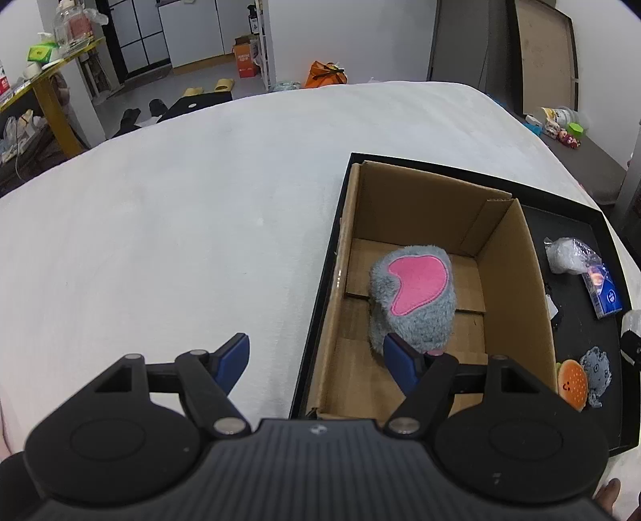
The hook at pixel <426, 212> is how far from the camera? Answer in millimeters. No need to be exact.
I can't find the hook in this picture.
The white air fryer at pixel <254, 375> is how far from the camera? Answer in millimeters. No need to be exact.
This image doesn't seem to have a white air fryer in it.
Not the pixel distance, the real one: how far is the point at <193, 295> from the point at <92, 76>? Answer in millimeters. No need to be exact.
Best guess: 3065 millimeters.
